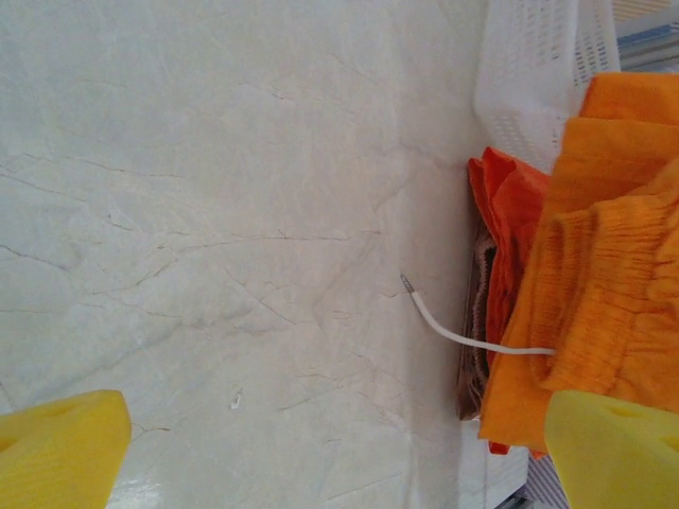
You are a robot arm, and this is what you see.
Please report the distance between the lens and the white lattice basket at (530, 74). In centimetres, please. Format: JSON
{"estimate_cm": 38.8}
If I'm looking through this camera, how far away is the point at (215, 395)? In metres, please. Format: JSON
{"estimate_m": 0.204}
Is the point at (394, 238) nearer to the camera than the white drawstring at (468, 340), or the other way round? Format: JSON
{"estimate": "point at (394, 238)"}
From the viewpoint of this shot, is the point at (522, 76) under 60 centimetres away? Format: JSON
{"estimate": true}
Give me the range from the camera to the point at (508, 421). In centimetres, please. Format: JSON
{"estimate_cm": 35.5}
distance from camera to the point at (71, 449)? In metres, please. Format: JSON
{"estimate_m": 0.075}
